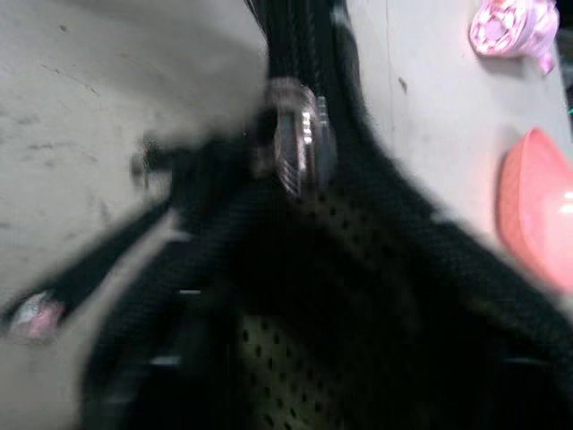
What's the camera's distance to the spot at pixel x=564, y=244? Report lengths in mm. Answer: 316 millimeters
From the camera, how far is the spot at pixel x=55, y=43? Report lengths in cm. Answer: 13.0 centimeters
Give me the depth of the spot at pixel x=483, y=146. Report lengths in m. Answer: 0.311 meters
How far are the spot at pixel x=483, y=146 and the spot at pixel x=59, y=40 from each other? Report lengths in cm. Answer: 31.9 centimeters
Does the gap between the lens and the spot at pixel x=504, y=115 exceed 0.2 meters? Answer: yes
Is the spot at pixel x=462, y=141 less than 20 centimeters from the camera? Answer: no
